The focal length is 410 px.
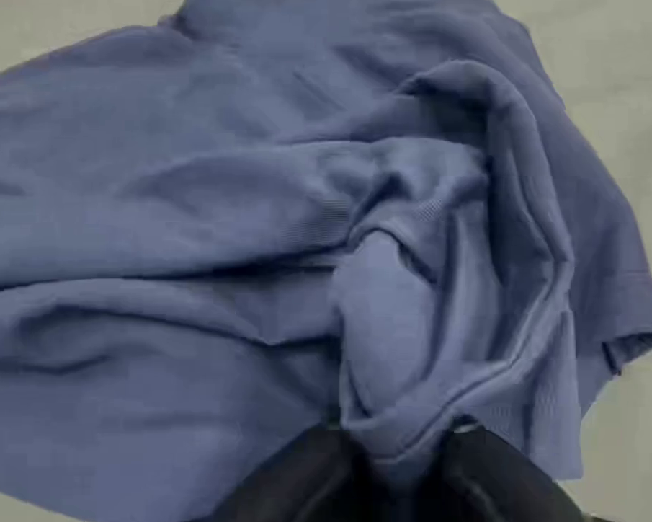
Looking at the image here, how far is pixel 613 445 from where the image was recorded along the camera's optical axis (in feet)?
0.317

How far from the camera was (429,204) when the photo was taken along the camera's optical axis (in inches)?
4.41

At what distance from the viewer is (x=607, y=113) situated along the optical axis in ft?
0.503

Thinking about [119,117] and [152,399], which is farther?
[119,117]

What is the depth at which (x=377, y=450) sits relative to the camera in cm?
8.8

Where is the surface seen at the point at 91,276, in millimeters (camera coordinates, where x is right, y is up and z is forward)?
(-81, -7, 129)

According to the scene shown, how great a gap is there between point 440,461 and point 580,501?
5.7cm

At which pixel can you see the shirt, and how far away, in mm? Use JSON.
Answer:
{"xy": [191, 238], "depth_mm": 125}

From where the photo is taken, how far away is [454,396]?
9.1 centimetres

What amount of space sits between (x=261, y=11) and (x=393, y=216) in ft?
0.541

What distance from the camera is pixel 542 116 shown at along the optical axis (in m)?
0.119

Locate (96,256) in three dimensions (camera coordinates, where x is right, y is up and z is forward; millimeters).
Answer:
(-79, 0, 129)

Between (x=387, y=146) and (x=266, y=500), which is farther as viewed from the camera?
(x=387, y=146)

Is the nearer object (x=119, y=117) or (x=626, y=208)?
(x=626, y=208)

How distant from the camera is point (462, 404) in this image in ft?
0.297

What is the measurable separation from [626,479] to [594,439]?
0.018m

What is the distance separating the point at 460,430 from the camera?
85 millimetres
